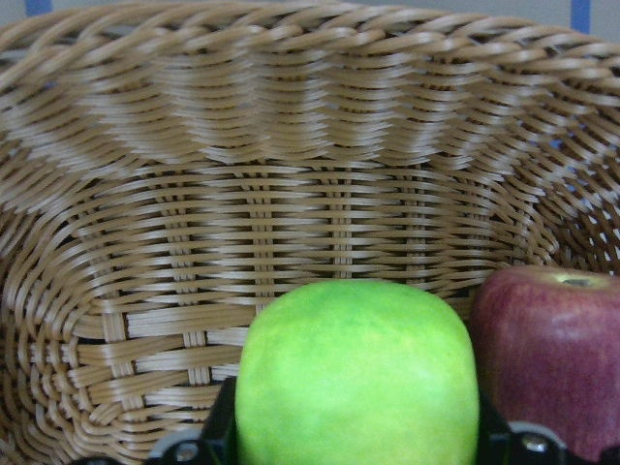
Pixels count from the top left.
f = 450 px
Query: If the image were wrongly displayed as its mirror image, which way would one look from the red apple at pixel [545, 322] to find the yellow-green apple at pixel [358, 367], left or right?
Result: right
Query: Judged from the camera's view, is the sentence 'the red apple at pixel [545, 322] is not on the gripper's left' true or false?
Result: true
